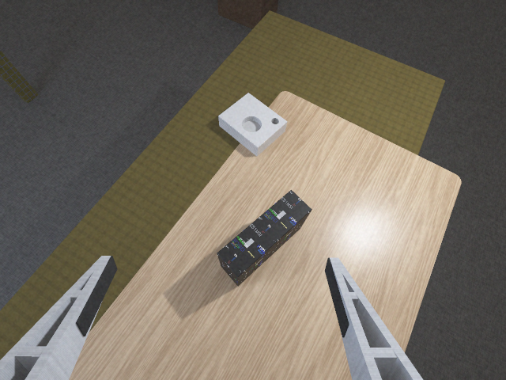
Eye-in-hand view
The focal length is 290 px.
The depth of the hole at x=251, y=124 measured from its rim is 1.5cm.
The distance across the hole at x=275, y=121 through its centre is 1.6cm.
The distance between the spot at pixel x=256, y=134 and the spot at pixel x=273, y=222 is 22.0cm.
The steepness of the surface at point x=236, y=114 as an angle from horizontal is 0 degrees.
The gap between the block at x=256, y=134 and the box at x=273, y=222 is 13.2cm.
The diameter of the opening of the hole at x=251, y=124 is 4.2cm.
